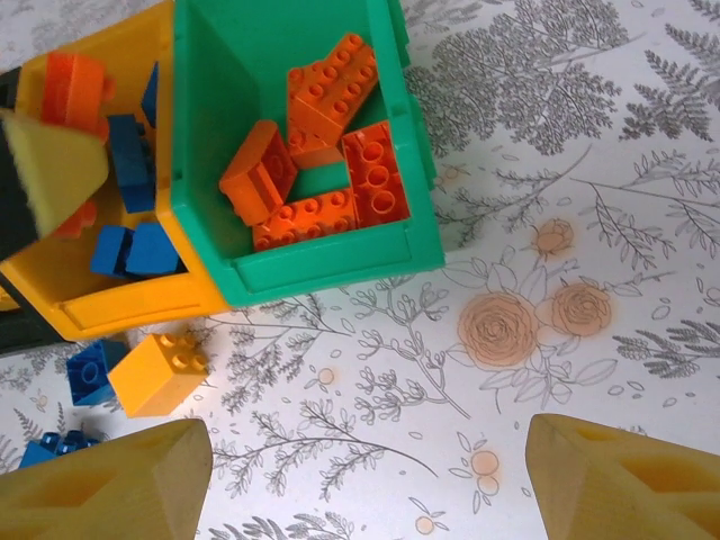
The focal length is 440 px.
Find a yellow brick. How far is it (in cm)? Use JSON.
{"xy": [161, 371], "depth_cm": 24.8}
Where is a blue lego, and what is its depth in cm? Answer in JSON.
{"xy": [88, 368], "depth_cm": 28.2}
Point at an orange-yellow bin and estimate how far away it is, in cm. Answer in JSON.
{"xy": [86, 304], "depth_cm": 26.0}
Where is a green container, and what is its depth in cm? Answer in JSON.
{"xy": [239, 47], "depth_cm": 28.3}
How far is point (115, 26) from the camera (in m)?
0.263
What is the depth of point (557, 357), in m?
0.214
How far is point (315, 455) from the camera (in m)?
0.240
